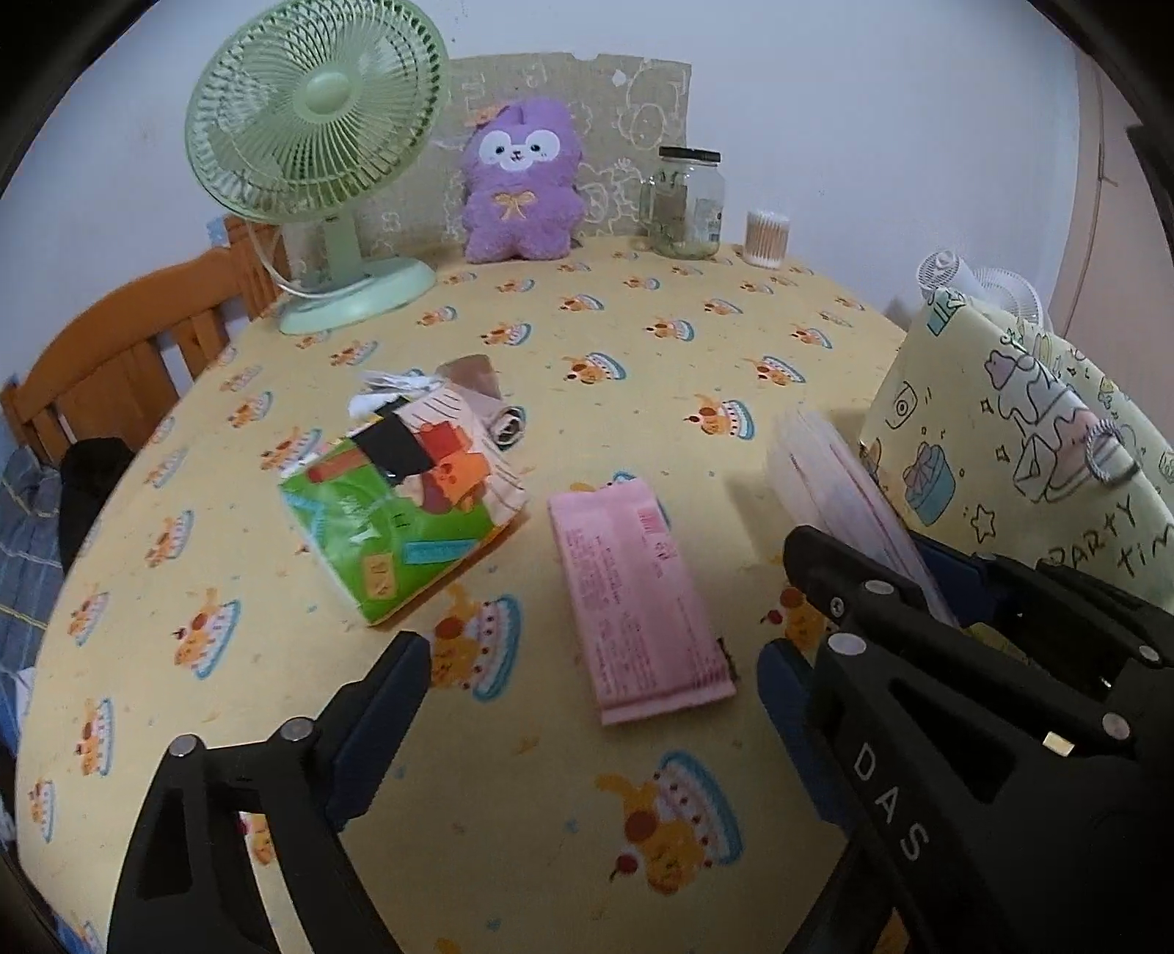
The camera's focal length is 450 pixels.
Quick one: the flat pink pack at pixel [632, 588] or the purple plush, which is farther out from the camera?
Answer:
Of the purple plush and the flat pink pack at pixel [632, 588], the more remote from the camera is the purple plush.
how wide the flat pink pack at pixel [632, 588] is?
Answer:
A grasp on the flat pink pack at pixel [632, 588] requires a jaw opening of about 3.9 centimetres.
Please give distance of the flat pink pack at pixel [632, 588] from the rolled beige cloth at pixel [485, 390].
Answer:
The rolled beige cloth lies at a distance from the flat pink pack at pixel [632, 588] of about 12.1 centimetres.
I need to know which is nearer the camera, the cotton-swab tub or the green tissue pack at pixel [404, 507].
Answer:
For the cotton-swab tub versus the green tissue pack at pixel [404, 507], closer to the camera is the green tissue pack.
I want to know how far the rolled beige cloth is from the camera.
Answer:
The range from the camera to the rolled beige cloth is 20.4 centimetres.
